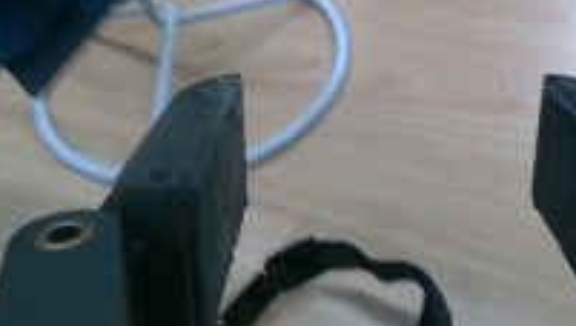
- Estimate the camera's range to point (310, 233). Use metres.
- roughly 0.216 metres
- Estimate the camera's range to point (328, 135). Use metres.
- roughly 0.241 metres
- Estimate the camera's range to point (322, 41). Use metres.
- roughly 0.274 metres
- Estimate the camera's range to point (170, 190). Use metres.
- roughly 0.073 metres
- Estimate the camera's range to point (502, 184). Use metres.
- roughly 0.215 metres
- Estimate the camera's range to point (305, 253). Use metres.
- roughly 0.208 metres
